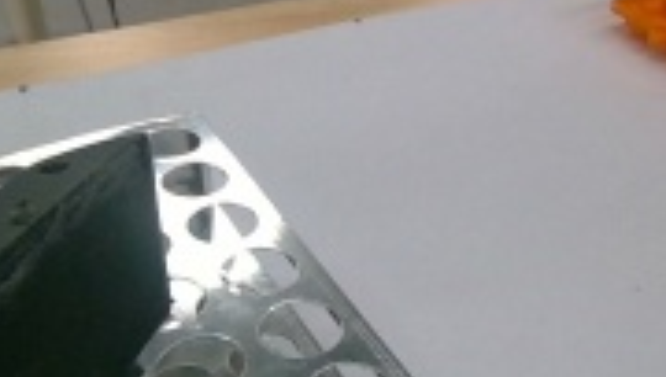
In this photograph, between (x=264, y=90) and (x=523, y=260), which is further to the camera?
(x=264, y=90)

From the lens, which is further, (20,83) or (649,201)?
(20,83)

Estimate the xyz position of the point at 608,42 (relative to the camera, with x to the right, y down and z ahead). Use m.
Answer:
(0.179, -0.095, 0.498)

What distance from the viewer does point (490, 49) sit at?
1.598ft

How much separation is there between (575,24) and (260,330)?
0.404 meters

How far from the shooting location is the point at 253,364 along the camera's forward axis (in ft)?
0.606

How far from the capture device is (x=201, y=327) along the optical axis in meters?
0.195

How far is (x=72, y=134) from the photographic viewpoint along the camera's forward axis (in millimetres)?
408

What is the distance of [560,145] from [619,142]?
0.033 m

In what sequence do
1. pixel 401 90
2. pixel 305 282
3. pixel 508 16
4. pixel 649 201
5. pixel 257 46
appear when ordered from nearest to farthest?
pixel 305 282
pixel 649 201
pixel 401 90
pixel 257 46
pixel 508 16

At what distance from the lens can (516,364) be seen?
0.275 metres

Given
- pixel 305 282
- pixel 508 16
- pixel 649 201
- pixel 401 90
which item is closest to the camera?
pixel 305 282

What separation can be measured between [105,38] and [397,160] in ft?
0.846

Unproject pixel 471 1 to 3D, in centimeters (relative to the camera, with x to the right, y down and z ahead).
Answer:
(9.9, -13.3, 55.8)

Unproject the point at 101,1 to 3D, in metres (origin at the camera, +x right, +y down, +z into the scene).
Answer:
(-0.440, -0.366, 1.646)

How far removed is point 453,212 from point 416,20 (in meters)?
0.215

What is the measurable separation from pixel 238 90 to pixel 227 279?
250 millimetres

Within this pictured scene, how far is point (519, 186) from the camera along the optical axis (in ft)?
1.197

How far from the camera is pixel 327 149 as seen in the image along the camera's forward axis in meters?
0.394

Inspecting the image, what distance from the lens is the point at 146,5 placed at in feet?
7.395

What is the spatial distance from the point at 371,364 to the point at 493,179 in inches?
8.04

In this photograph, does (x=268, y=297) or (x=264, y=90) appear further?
(x=264, y=90)

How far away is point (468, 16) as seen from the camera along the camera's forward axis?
0.532m
